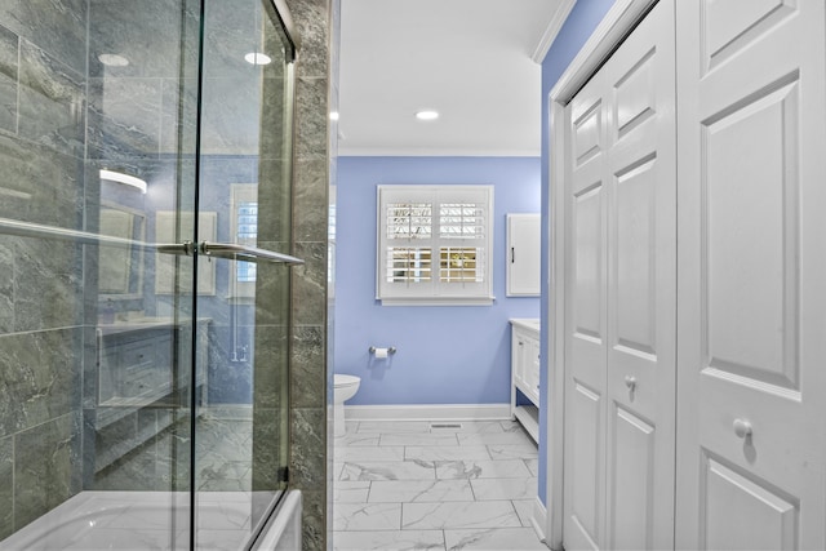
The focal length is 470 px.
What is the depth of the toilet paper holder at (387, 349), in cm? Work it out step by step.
Opposite edges: (368, 349), (396, 350)
True span ≈ 24.6 cm
Apparent span = sqrt((396 - 368)^2 + (350 - 349)^2) = 28 px
Distance = focal length * true span / apparent span = 470 * 24.6 / 28 = 412.9 cm
